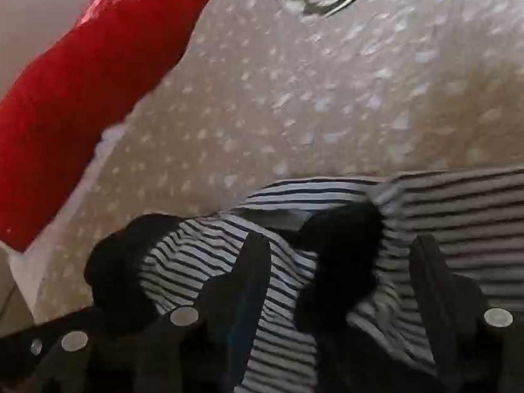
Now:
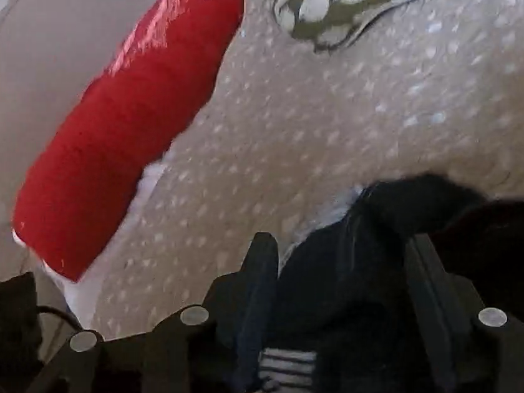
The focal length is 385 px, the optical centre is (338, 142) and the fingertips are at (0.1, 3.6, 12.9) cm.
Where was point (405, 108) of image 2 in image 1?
[413, 75]
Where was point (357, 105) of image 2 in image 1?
[353, 69]
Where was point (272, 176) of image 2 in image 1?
[249, 143]
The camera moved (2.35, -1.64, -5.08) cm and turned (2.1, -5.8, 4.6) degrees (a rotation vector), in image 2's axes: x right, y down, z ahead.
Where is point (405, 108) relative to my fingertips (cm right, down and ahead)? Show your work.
In image 1: (413, 75)
Lens distortion: small
Without the rotation = (413, 75) rotated by (-2.1, 5.8, -4.6) degrees = (449, 81)
Disparity in x = 449 - 405 = 44 px
Pixels from centre = 449 - 338 = 111 px
Depth = (focal length · move right - pixels from centre · move ahead) / disparity = (385 · 2.35 - 111 · (-5.08)) / 44 = (904.75 - (-563.88)) / 44 = 1468.63 / 44 = 33.4 cm
Right of the camera = (x - centre x) · depth / focal length = (405 - 338) · 33.4 / 385 = 5.8 cm
Down from the camera = (y - centre y) · depth / focal length = (108 - 142) · 33.4 / 385 = -2.9 cm
Offset = (right, down, depth) - fingertips = (5.8, -2.9, 33.4) - (0.1, 3.6, 12.9) = (5.7, -6.5, 20.5) cm
Between the fingers? no
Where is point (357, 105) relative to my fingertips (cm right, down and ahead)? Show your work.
In image 1: (353, 69)
Lens distortion: small
Without the rotation = (353, 69) rotated by (-2.1, 5.8, -4.6) degrees = (387, 80)
Disparity in x = 387 - 357 = 30 px
Pixels from centre = 387 - 338 = 49 px
Depth = (focal length · move right - pixels from centre · move ahead) / disparity = (385 · 2.35 - 49 · (-5.08)) / 30 = (904.75 - (-248.92)) / 30 = 1153.67 / 30 = 38.5 cm
Right of the camera = (x - centre x) · depth / focal length = (357 - 338) · 38.5 / 385 = 1.9 cm
Down from the camera = (y - centre y) · depth / focal length = (105 - 142) · 38.5 / 385 = -3.7 cm
Offset = (right, down, depth) - fingertips = (1.9, -3.7, 38.5) - (0.1, 3.6, 12.9) = (1.8, -7.3, 25.6) cm
Between the fingers? no
